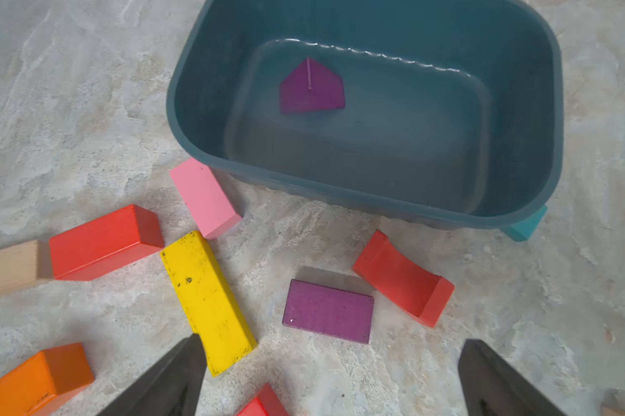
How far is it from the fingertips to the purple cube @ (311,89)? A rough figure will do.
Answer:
0.18 m.
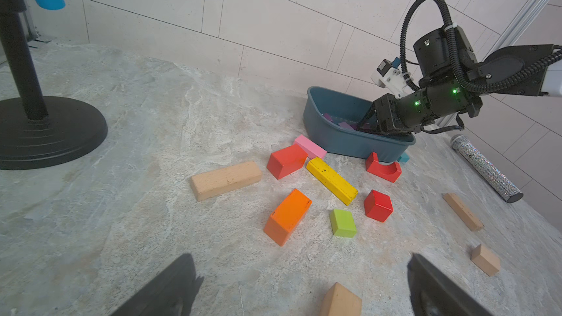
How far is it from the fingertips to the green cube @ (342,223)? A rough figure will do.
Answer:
0.23 m.
